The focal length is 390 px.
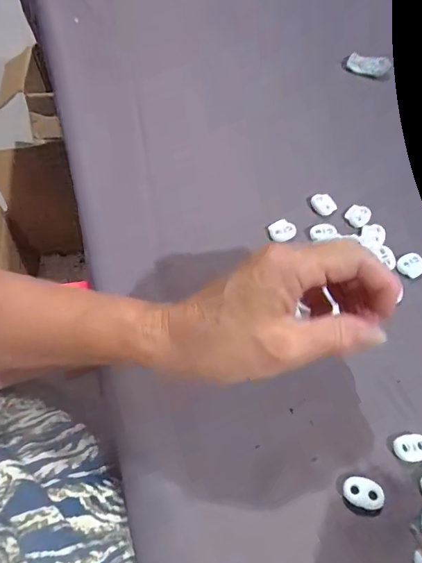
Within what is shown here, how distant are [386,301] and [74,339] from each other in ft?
0.56

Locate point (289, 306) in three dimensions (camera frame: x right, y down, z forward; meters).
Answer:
(0.041, 0.013, 0.204)

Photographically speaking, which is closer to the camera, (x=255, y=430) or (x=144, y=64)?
(x=255, y=430)

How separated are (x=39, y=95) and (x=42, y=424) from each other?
2.730 ft

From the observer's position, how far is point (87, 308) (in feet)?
0.73

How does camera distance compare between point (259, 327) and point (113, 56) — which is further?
point (113, 56)

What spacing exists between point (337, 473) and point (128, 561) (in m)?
0.13

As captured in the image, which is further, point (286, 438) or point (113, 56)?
point (113, 56)

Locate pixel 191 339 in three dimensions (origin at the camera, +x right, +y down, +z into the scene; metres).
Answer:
(-0.009, 0.029, 0.198)

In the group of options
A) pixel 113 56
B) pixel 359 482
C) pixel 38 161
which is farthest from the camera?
pixel 113 56

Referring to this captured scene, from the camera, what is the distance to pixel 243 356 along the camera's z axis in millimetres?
195

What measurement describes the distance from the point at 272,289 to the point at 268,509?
0.14 meters

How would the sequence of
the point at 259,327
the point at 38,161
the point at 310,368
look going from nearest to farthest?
1. the point at 259,327
2. the point at 310,368
3. the point at 38,161

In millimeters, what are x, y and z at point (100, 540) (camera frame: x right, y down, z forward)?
(-62, 145, 229)

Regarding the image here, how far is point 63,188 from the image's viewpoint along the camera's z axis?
78.6 centimetres

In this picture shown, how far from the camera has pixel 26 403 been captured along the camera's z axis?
297 mm

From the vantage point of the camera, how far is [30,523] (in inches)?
8.43

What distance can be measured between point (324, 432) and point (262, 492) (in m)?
0.05

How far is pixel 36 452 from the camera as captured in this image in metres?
0.26

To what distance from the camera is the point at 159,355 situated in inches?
8.13

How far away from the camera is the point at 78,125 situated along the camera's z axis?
3.254ft

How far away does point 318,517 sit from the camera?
231 millimetres

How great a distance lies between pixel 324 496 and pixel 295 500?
18mm
